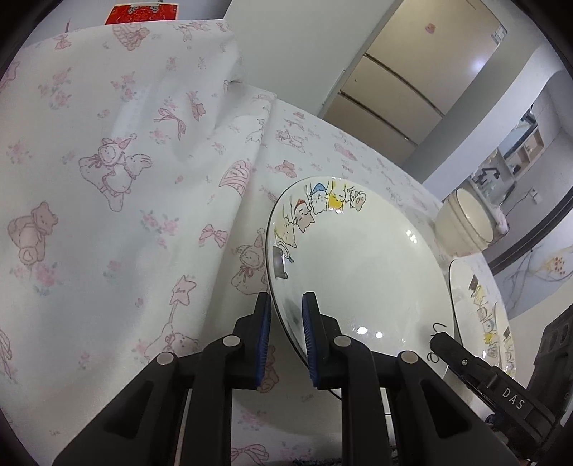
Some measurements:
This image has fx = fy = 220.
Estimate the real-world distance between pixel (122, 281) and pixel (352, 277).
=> 6.4 inches
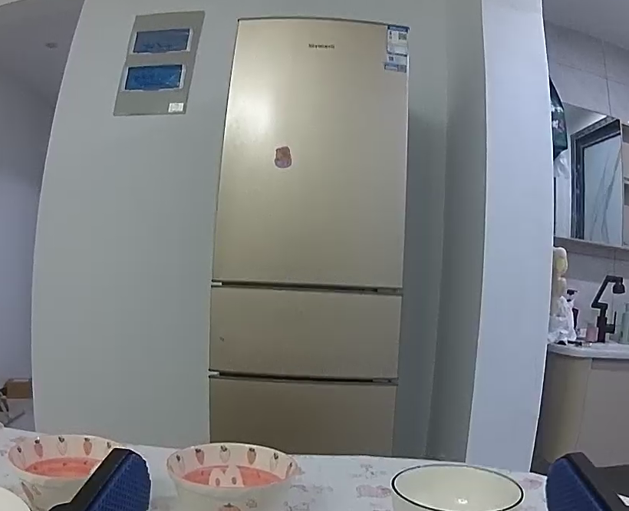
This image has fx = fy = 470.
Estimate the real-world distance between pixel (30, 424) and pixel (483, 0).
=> 129.4 inches
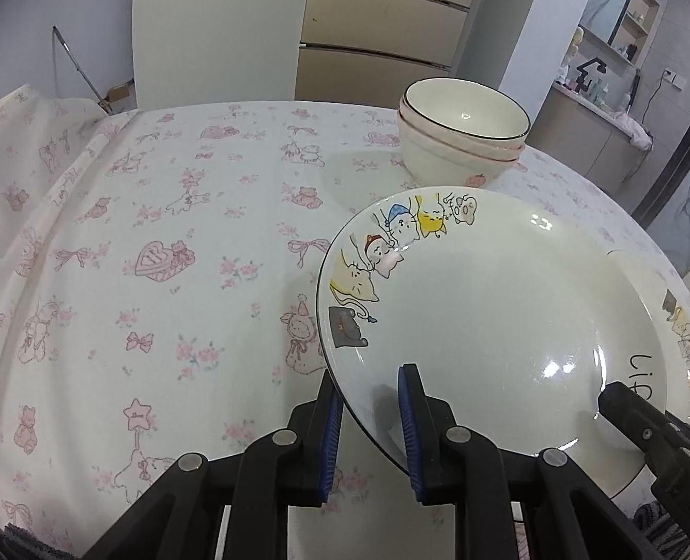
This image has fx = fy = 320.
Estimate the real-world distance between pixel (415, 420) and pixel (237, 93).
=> 67.4 inches
